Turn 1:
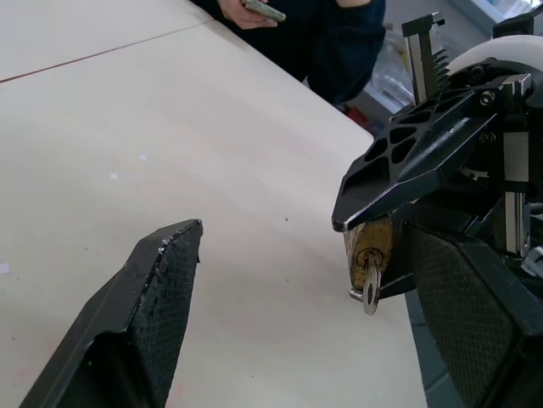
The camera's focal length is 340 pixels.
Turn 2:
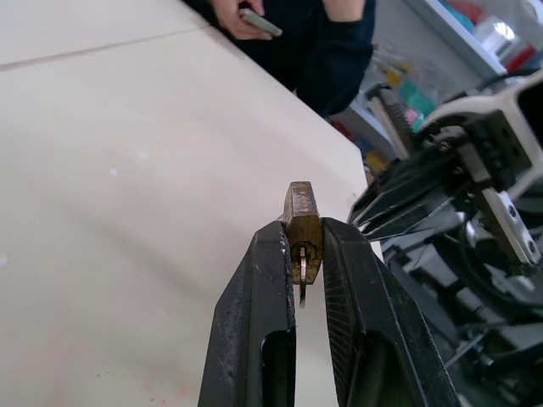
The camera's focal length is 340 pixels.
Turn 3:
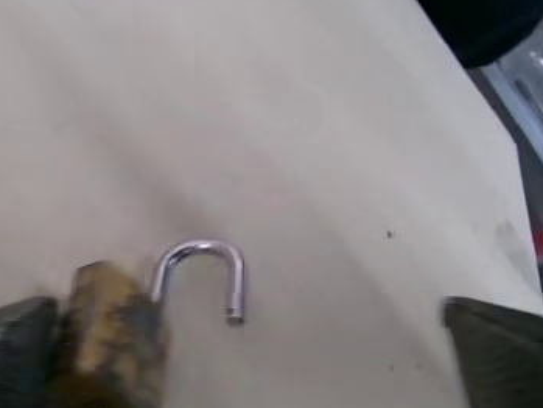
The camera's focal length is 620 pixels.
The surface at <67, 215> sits 12 cm from the camera.
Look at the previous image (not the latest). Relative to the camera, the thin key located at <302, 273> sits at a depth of 10 cm.
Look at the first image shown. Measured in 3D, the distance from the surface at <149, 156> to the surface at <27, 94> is 9 cm.
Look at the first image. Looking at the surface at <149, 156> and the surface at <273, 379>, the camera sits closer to the surface at <273, 379>.
